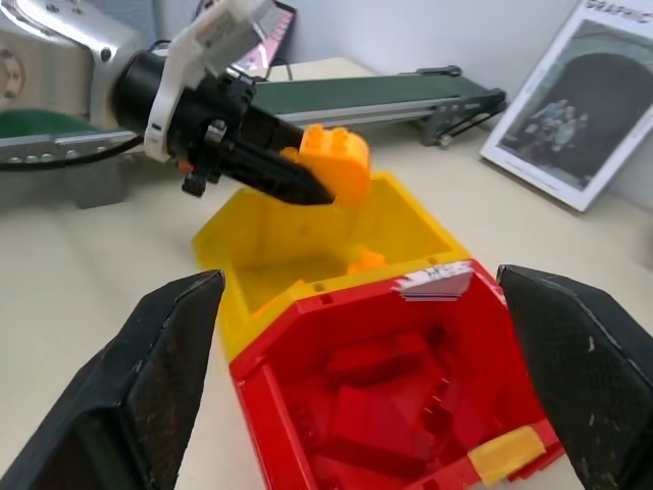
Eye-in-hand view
What is the direct line distance between the yellow bin at column 282, row 254 and the block at column 370, row 436 (centimeters)? Leave out the unit.
=> 16.7
With the gripper opened to 5.5 cm, will the block at column 370, row 436 fit between the fingers?
=> yes
The block at column 370, row 436 — real length (centimeters)? Leave out the unit.
=> 5.9
Looking at this photo, what's the depth of the block at column 370, row 436 (centimeters)? Leave out the unit.
=> 22.4
How far from the camera would you say the yellow bin is (centimeters)? Leave out the unit.
=> 34.4
